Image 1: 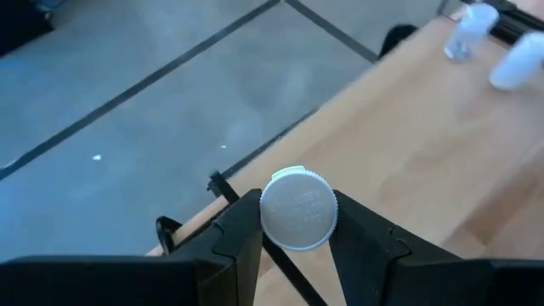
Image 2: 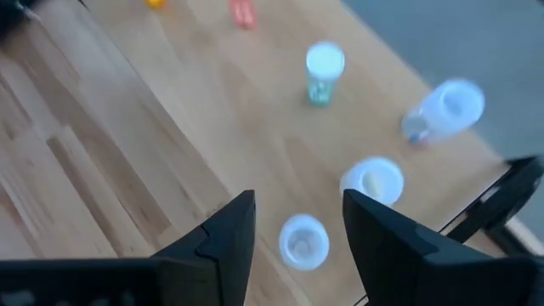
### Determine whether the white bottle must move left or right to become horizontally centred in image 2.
left

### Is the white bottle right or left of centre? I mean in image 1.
right

